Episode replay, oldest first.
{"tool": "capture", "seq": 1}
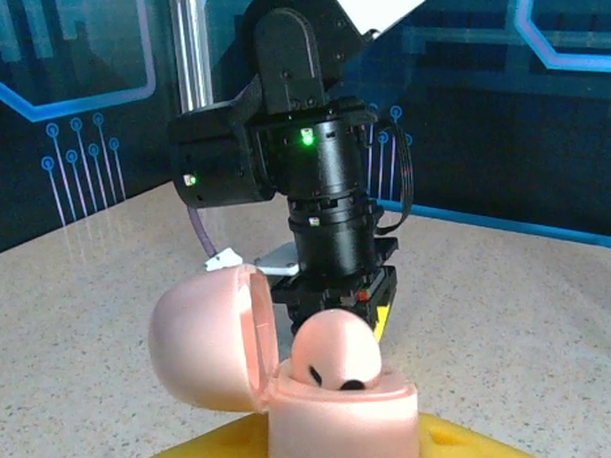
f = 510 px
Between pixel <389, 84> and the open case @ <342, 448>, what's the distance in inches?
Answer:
Looks like 28.3 inches.
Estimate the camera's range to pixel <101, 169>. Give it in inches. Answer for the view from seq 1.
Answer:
The camera is 29.5 inches from pixel <101, 169>.
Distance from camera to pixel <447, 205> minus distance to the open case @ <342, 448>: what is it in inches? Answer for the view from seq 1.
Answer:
It's 27.2 inches farther away.
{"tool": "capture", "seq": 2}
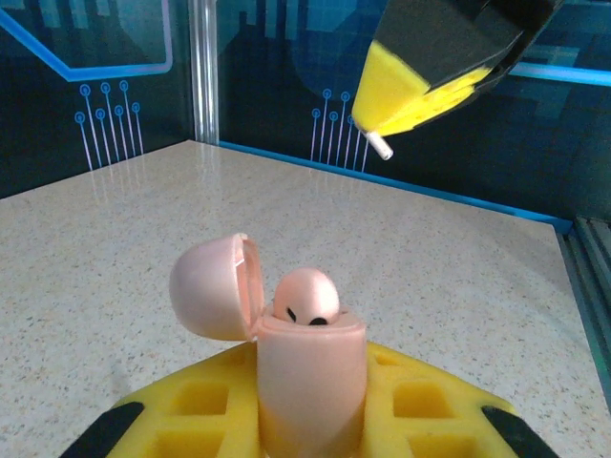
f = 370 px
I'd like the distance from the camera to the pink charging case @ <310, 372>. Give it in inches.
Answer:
About 2.3 inches from the camera.
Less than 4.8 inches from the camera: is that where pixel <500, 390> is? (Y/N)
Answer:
N.
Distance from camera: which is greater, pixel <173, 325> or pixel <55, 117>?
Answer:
Pixel <55, 117> lies farther out.
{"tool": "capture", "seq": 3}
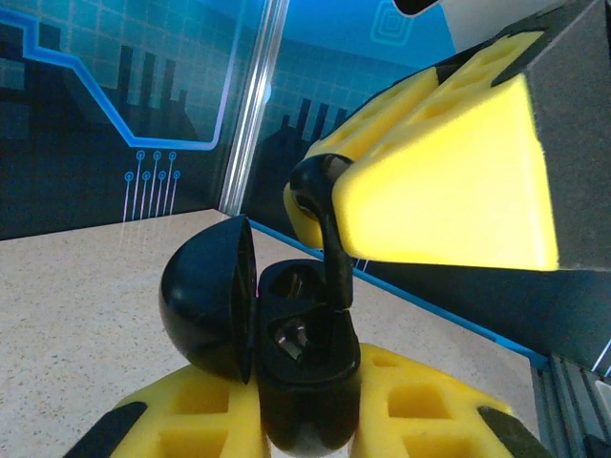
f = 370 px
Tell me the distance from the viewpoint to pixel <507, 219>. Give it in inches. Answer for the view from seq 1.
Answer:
28.0 inches.
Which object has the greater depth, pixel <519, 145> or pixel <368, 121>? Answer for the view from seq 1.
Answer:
Pixel <519, 145> lies farther out.
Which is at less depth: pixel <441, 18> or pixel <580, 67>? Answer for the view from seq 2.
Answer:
Should be pixel <441, 18>.
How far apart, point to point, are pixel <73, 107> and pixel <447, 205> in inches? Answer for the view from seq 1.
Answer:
Looks like 21.0 inches.
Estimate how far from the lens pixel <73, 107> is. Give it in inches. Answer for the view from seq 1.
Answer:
I'd estimate 27.4 inches.
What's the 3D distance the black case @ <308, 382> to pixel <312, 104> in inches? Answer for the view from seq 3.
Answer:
Around 31.0 inches.
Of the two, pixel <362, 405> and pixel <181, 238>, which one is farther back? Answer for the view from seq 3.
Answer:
Pixel <181, 238>, it's more distant.
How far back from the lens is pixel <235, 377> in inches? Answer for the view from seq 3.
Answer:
Close to 2.6 inches.
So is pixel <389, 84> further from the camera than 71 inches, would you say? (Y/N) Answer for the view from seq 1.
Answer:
N.
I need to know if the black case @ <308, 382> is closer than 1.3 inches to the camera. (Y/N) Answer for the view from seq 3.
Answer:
N.
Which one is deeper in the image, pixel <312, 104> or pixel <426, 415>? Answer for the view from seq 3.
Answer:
Looks like pixel <312, 104>.
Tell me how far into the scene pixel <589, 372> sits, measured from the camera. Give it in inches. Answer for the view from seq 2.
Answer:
It's about 12.1 inches away.
